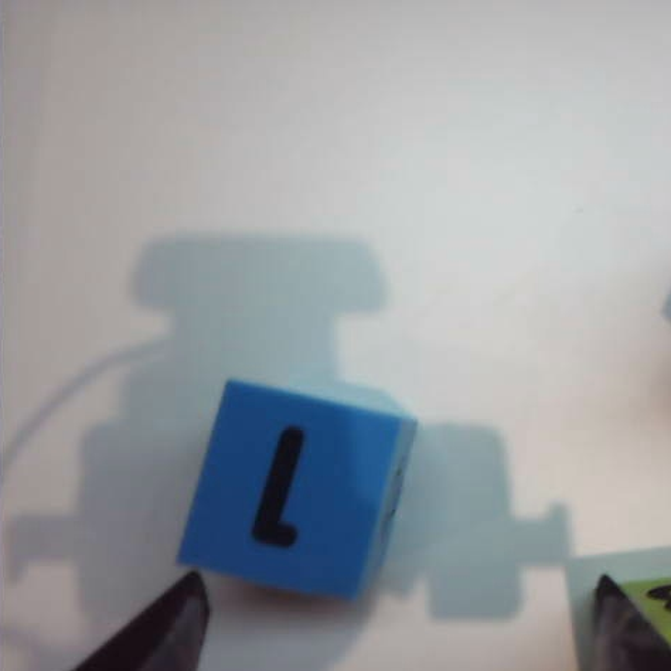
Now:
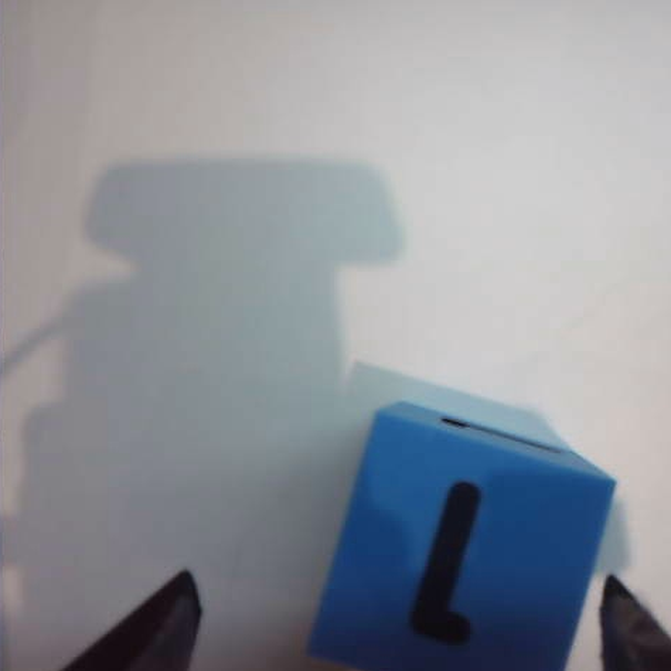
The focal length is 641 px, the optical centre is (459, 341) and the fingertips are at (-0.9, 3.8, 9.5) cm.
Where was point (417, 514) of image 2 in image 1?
[257, 454]
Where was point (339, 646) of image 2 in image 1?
[200, 555]
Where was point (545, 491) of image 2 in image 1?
[352, 428]
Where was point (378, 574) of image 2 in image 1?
[228, 500]
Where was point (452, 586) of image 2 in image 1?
[283, 504]
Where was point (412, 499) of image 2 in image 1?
[253, 443]
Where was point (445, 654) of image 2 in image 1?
[279, 555]
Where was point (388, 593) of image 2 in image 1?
[236, 514]
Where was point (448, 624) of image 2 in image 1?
[279, 533]
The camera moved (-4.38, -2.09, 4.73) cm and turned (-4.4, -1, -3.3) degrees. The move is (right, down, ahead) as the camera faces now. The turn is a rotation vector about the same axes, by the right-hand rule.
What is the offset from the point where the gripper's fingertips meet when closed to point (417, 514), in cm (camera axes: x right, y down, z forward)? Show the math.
Same point in image 1: (257, 454)
Lens distortion: small
Without the rotation = (257, 454) rotated by (4.4, 1, 3.3) degrees = (266, 392)
Disparity in x = 266 - 417 = -151 px
Pixels from centre = 266 - 459 = -193 px
Depth = (focal length · move right - pixels from centre · move ahead) / disparity = (641 · (-4.38) - (-193) · 4.73) / (-151) = (-2807.58 - (-912.89)) / (-151) = -1894.69 / (-151) = 12.5 cm
Right of the camera = (x - centre x) · depth / focal length = (417 - 459) · 12.5 / 641 = -0.8 cm
Down from the camera = (y - centre y) · depth / focal length = (514 - 341) · 12.5 / 641 = 3.4 cm
Offset = (right, down, depth) - fingertips = (-0.8, 3.4, 12.5) - (-0.9, 3.8, 9.5) = (0.1, -0.4, 3.0) cm
Is that point where the fingertips would close? no
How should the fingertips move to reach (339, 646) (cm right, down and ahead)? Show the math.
Same point in image 1: (200, 555)
Lens distortion: small
Without the rotation = (200, 555) rotated by (4.4, 1, 3.3) degrees = (208, 486)
Disparity in y = 486 - 646 = -160 px
Pixels from centre = 486 - 341 = 145 px
Depth = (focal length · move down - pixels from centre · move ahead) / disparity = (641 · (-2.09) - 145 · 4.73) / (-160) = (-1339.69 - 685.85) / (-160) = -2025.54 / (-160) = 12.7 cm
Right of the camera = (x - centre x) · depth / focal length = (339 - 459) · 12.7 / 641 = -2.4 cm
Down from the camera = (y - centre y) · depth / focal length = (646 - 341) · 12.7 / 641 = 6.0 cm
Offset = (right, down, depth) - fingertips = (-2.4, 6.0, 12.7) - (-0.9, 3.8, 9.5) = (-1.5, 2.2, 3.2) cm
Is that point where the fingertips would close? no
